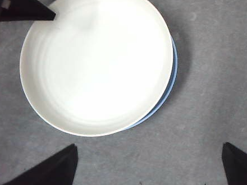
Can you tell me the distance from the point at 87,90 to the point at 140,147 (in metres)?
0.110

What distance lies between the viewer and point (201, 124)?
1.097 feet

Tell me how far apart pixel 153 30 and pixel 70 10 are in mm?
127

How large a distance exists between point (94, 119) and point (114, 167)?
0.069 meters

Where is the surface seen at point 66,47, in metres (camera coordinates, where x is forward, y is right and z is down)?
(0.388, -0.084, -0.067)

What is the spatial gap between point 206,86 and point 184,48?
6.8 centimetres

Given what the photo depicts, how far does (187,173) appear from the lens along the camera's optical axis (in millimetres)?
320

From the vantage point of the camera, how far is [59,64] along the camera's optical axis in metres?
0.385

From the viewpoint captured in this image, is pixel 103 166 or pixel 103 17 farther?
pixel 103 17

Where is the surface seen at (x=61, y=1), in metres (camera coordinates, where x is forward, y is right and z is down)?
(0.376, -0.089, -0.131)

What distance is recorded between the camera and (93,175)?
34.4cm

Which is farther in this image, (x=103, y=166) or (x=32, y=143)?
(x=32, y=143)

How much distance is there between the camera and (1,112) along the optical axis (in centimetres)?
40.1

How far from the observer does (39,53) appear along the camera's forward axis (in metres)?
0.382

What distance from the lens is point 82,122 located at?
1.153ft

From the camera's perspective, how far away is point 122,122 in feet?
1.096
